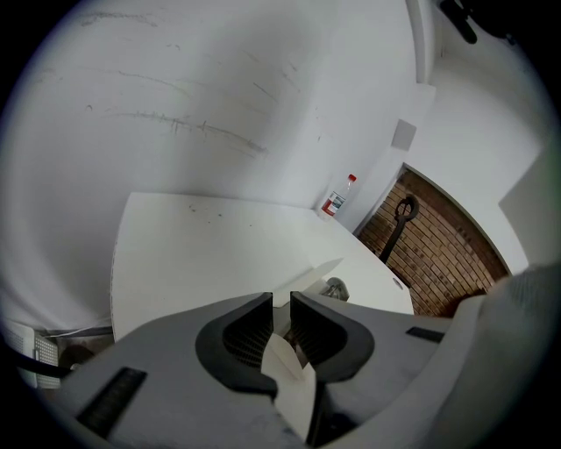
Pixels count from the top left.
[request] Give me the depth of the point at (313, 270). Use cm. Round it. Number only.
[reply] 26
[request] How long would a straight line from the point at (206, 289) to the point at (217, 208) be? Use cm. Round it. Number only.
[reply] 18
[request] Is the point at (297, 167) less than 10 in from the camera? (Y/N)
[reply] N.
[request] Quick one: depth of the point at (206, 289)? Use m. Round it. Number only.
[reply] 0.13
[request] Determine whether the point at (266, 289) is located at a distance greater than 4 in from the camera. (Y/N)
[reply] Y.
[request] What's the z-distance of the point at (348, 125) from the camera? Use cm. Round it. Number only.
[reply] 41
